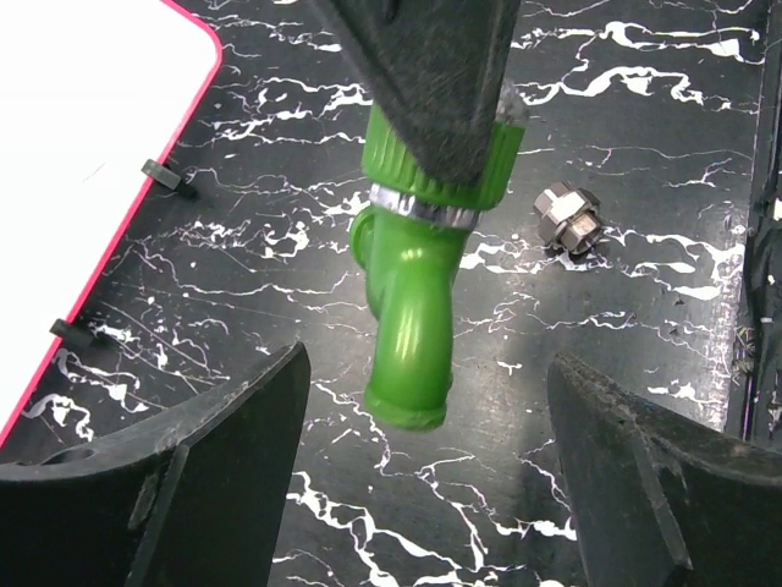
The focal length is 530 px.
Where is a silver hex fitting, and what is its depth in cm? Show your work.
Position in the image: (566, 207)
Edges: (568, 185), (568, 250)
Size in the image = 250 - 185 = 65 px
True size ≈ 4.1 cm
Distance = focal length · true size / size in the image = 530 · 4.1 / 65 = 33.4 cm
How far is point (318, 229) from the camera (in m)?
0.420
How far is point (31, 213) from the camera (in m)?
0.416
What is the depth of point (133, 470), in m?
0.066
